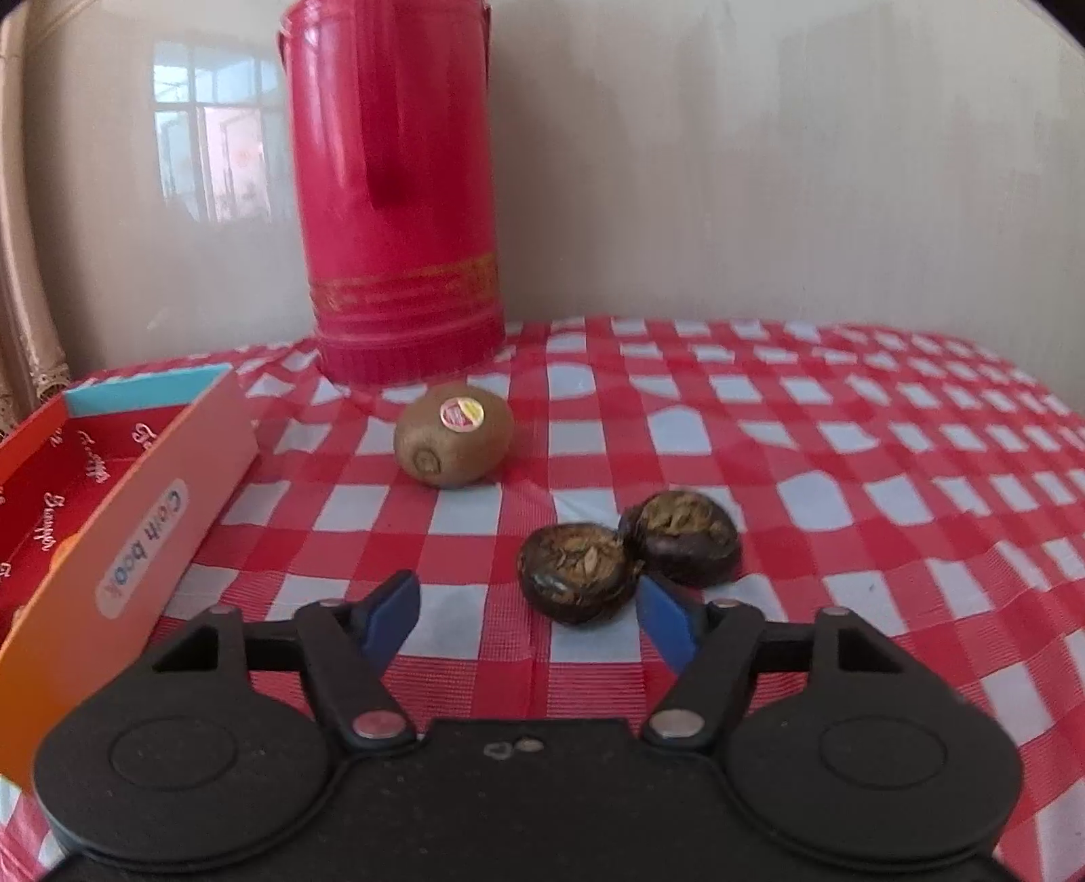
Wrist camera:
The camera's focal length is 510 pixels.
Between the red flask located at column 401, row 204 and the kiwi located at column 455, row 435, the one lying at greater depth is the red flask.
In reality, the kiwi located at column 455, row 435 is 5 centimeters wide.
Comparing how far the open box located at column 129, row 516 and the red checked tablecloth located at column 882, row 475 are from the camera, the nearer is the open box.
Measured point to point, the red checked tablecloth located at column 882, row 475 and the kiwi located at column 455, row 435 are 22 centimeters apart.
